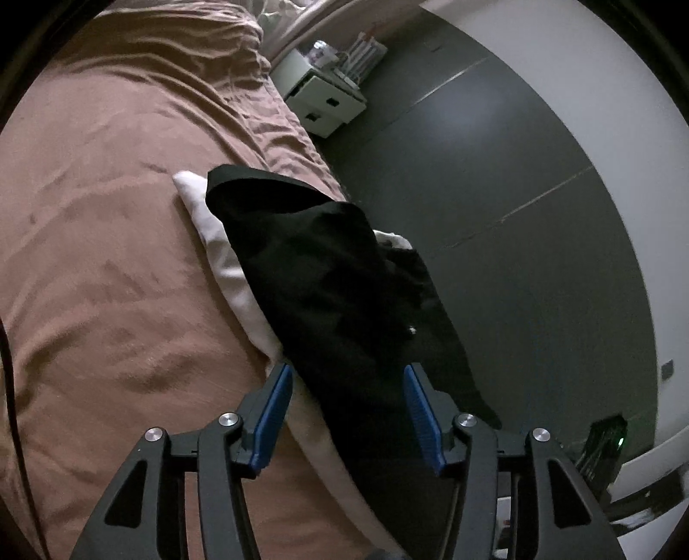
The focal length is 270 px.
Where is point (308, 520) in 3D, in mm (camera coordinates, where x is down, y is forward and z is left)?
(205, 178, 34)

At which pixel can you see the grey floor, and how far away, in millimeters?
(517, 181), 816 millimeters

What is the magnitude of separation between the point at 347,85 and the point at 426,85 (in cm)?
37.3

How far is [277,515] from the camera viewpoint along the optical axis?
163mm

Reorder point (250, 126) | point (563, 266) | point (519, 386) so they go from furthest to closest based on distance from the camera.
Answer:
point (519, 386) → point (563, 266) → point (250, 126)

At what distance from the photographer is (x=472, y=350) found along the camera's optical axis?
3.529 feet

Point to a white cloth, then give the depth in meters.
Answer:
(224, 254), 0.199 meters

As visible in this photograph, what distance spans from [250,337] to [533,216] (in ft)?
3.555

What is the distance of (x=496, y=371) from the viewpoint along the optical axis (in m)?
1.020

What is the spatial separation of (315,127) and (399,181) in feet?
1.735

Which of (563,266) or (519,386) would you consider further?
(519,386)

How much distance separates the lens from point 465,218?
98.4 centimetres

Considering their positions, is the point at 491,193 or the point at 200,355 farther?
the point at 491,193

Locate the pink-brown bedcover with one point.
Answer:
(108,224)

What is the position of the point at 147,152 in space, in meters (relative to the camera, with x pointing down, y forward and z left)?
(-0.163, 0.199, 0.222)

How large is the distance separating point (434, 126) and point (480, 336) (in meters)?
0.960

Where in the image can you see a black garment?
(327, 276)

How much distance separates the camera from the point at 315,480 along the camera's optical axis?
8.00 inches

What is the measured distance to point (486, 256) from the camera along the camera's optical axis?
3.169ft

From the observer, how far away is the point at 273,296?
15.6 centimetres

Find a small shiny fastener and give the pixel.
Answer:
[412, 331]

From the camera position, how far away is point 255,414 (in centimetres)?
7.9
